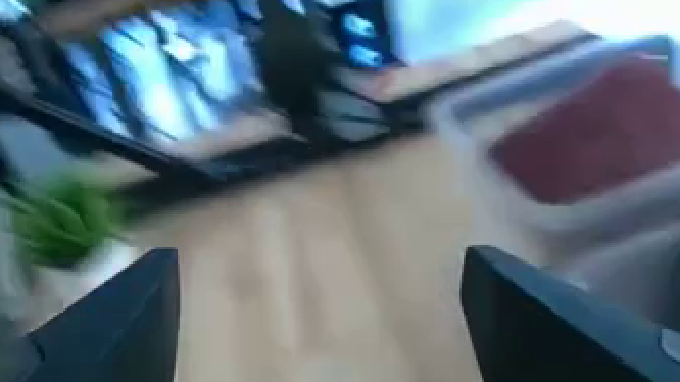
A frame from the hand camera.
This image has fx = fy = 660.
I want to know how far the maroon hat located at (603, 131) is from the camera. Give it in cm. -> About 44.2 cm
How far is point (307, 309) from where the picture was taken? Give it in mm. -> About 604 mm
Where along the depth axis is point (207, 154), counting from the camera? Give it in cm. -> About 83.1 cm
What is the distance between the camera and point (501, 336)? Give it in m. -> About 0.096 m
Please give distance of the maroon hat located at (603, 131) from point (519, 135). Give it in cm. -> About 5.1 cm
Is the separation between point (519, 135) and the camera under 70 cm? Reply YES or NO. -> YES
